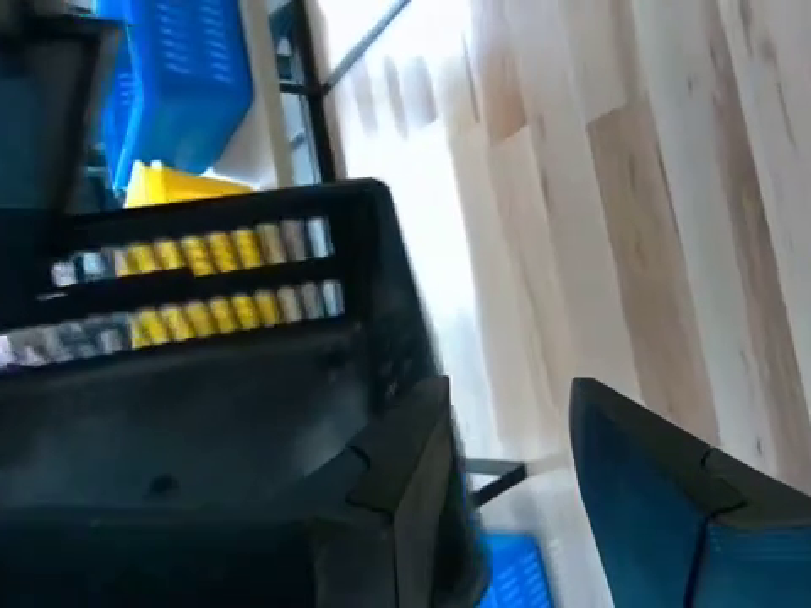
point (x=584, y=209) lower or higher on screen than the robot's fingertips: Higher.
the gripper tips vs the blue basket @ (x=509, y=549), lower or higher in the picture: Higher.
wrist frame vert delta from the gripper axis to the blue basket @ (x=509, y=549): Down: 25 centimeters.
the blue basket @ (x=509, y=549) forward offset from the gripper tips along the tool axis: 22 centimeters.
